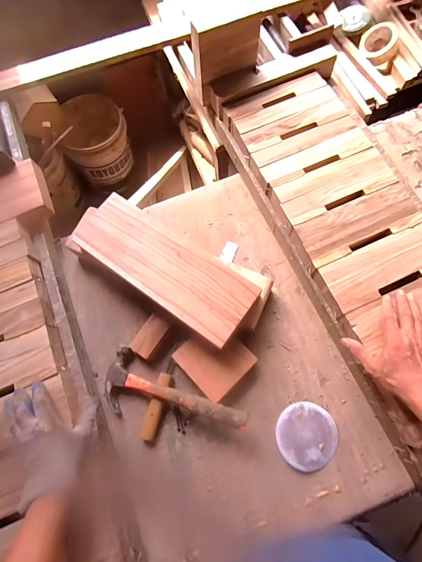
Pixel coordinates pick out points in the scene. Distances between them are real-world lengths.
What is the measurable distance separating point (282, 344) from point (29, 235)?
589 millimetres

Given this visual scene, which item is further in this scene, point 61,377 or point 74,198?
point 74,198

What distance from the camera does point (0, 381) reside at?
0.567m

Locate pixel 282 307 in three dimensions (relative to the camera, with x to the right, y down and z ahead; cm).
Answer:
(15.6, 5.8, 67.7)

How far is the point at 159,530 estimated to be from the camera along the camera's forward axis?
0.570 meters

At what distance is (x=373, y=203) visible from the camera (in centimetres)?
64.4

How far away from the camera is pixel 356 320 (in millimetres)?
579

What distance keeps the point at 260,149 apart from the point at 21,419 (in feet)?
2.259

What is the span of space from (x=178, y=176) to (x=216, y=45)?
0.961 metres

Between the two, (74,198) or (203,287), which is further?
(74,198)

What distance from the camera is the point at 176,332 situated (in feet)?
2.127

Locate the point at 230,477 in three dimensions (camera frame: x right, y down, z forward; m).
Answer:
(0.036, 0.367, 0.584)

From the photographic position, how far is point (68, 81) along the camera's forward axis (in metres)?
1.207

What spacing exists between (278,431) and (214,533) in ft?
0.681

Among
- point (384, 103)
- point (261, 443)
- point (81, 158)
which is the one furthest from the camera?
point (81, 158)

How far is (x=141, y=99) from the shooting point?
4.709 ft

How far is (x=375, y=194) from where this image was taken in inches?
25.49

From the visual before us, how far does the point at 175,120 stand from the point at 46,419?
145.0 cm

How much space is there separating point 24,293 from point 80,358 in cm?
16.8

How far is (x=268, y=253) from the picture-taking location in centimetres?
71.9

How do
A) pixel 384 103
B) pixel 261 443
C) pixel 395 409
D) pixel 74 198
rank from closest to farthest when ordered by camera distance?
1. pixel 395 409
2. pixel 261 443
3. pixel 384 103
4. pixel 74 198

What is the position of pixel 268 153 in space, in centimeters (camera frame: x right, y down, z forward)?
(12.7, -28.3, 68.8)

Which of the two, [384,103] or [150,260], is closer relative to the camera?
[150,260]
